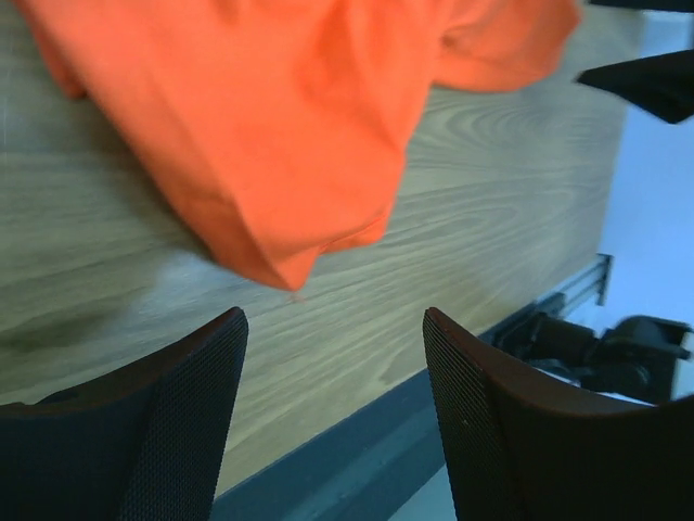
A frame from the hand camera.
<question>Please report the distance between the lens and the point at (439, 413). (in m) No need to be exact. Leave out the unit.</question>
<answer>0.12</answer>
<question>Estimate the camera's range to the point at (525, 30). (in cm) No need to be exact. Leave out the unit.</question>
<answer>30</answer>
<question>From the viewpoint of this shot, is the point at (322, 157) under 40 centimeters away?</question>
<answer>Yep</answer>
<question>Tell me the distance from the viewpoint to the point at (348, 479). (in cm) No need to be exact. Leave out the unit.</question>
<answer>29</answer>
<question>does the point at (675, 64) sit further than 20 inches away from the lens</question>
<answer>Nope</answer>
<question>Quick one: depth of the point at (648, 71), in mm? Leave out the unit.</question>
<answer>272</answer>
